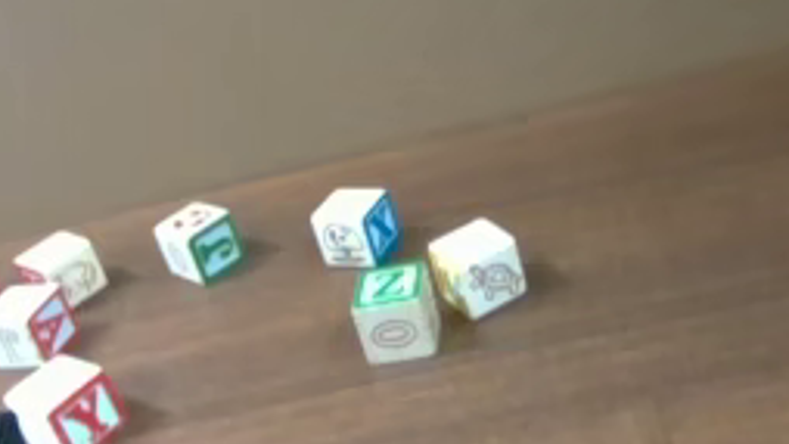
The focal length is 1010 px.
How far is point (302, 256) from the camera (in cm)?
53.4
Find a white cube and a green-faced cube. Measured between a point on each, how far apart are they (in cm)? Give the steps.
White cube: at (69, 408), depth: about 41.5 cm
Green-faced cube: at (392, 305), depth: about 42.4 cm
Offset in the image plane: about 13.9 cm
Depth offset = 42.4 - 41.5 = 0.9 cm
Total distance = sqrt(offset in the image plane^2 + depth offset^2) = sqrt(13.9^2 + 0.9^2) = 13.9 cm
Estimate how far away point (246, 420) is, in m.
0.42
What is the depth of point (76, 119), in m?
0.62
